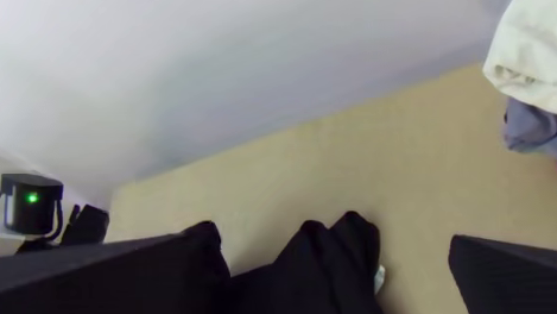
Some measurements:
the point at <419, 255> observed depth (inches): 15
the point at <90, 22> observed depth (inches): 22
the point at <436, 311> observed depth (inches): 14
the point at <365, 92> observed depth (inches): 25
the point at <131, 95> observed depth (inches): 28
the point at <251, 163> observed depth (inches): 25
